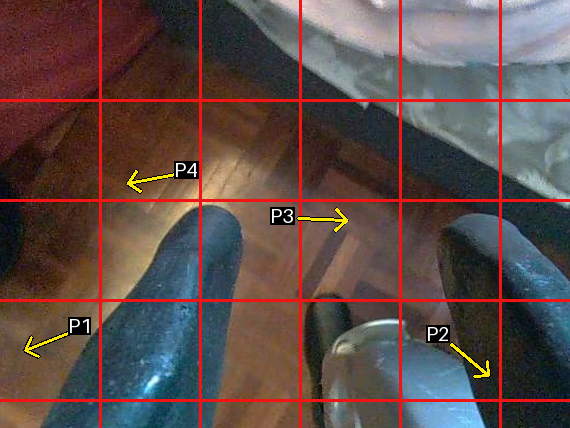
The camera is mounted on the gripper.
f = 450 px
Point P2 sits 7.7 centimetres from the camera.
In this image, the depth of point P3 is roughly 66.8 centimetres.
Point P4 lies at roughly 68.2 centimetres from the camera.
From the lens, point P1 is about 64.4 centimetres away.
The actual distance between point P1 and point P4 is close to 27.2 centimetres.
